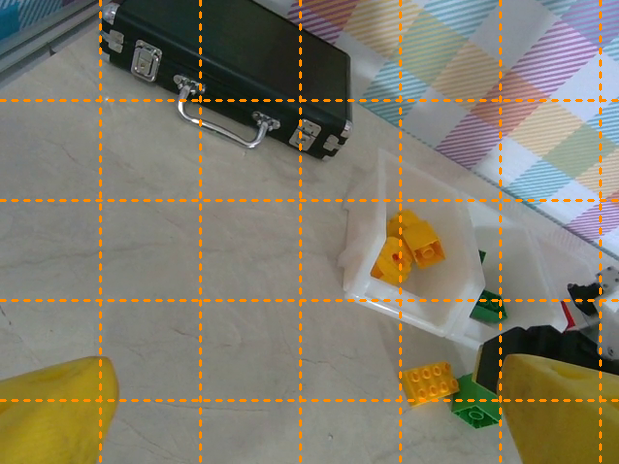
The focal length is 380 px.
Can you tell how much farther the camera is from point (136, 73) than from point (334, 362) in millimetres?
Depth difference is 72 millimetres.

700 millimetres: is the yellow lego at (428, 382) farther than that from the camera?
no

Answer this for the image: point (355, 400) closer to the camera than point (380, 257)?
yes

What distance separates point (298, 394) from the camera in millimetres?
The camera is 313 millimetres from point (298, 394).

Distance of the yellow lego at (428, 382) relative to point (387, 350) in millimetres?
About 48 millimetres apart.

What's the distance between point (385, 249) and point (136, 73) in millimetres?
I get 338 millimetres.

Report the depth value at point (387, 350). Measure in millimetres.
It's about 383 millimetres away.

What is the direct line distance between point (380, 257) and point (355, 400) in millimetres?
My estimate is 145 millimetres.

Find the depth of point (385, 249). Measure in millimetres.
Roughly 416 millimetres.

